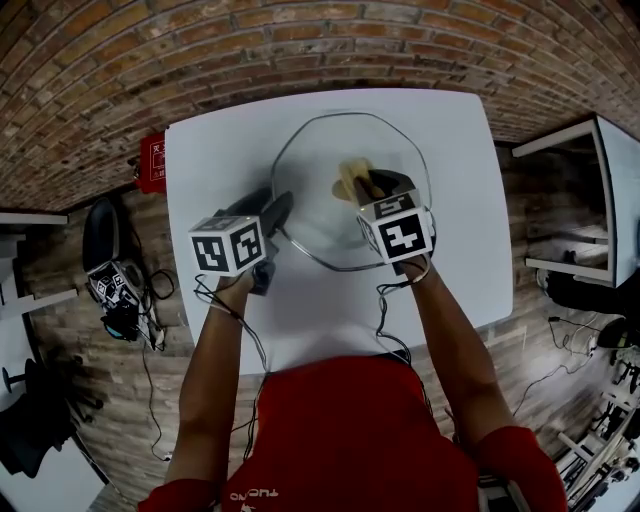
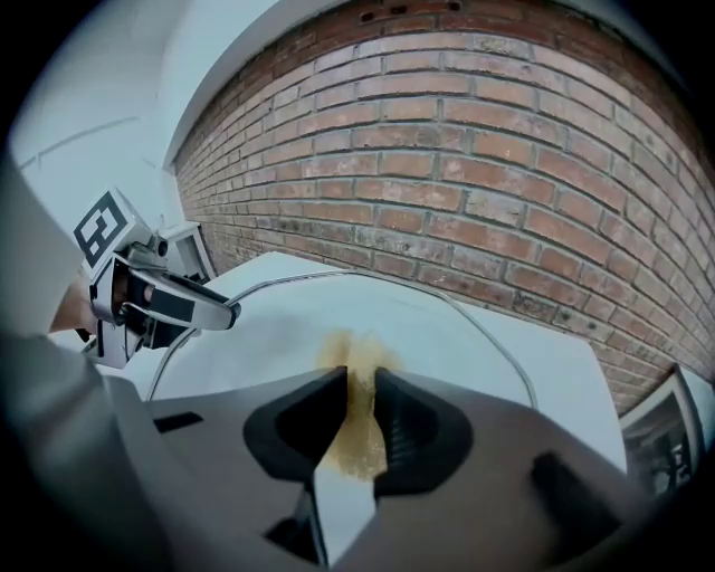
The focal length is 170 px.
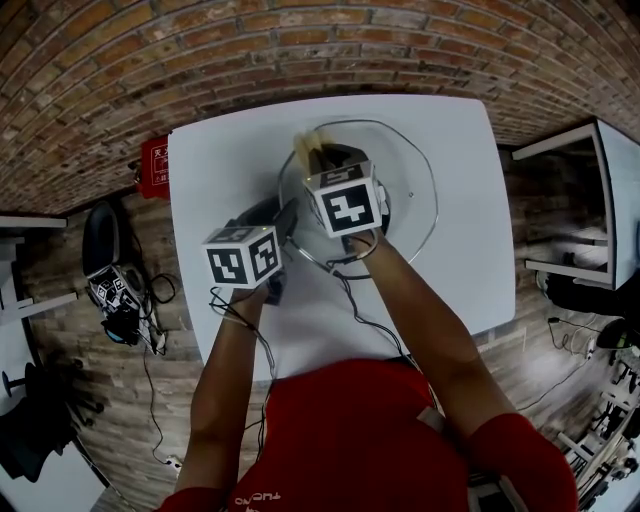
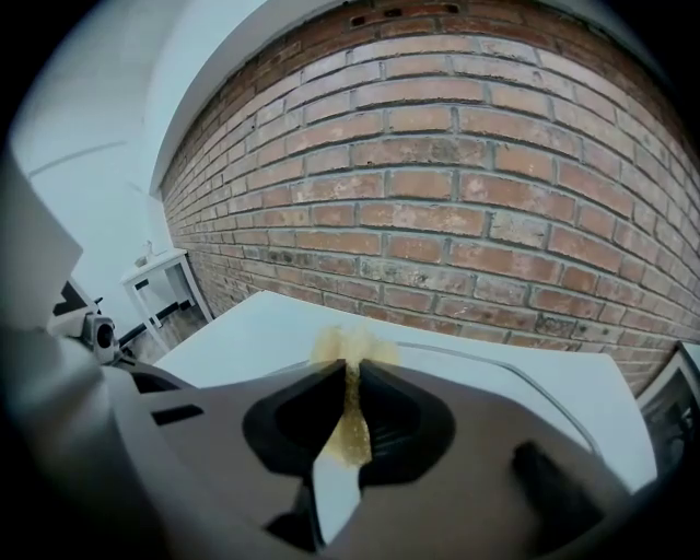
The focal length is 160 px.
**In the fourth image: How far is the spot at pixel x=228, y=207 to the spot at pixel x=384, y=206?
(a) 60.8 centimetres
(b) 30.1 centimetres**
(a)

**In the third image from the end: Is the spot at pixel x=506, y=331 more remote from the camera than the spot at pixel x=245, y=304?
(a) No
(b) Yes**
(a)

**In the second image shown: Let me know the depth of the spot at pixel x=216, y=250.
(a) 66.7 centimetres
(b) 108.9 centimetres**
(b)

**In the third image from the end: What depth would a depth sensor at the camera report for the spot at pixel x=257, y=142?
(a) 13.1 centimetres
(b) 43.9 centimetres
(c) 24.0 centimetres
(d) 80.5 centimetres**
(b)

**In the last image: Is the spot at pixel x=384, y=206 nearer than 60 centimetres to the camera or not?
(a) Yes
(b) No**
(a)

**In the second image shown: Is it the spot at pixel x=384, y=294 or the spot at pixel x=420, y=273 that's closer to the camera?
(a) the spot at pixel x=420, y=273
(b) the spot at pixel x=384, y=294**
(b)

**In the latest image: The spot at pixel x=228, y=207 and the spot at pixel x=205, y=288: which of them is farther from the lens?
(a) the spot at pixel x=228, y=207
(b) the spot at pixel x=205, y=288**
(b)

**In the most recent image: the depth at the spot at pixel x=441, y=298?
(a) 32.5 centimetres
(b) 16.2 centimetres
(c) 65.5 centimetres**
(a)

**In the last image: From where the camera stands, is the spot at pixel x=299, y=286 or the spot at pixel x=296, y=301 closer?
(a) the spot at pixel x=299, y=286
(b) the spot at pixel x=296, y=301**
(b)

